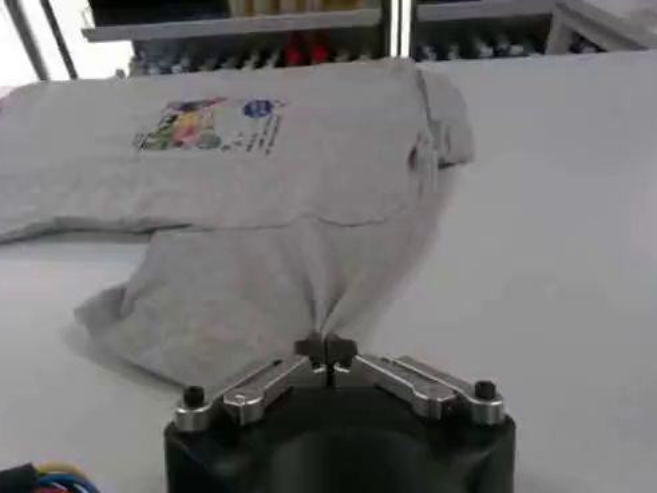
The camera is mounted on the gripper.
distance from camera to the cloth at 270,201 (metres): 0.354
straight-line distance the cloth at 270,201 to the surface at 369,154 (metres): 0.108
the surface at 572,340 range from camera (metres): 0.230
